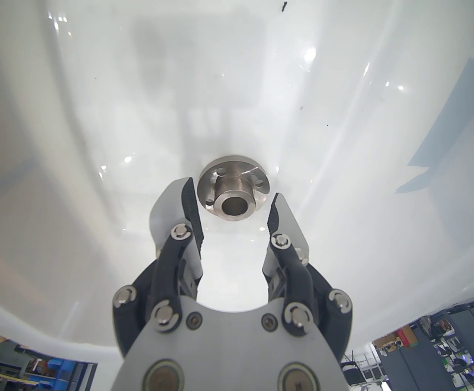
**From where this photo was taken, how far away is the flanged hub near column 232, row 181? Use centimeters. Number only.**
13

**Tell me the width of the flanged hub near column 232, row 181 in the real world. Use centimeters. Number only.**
5

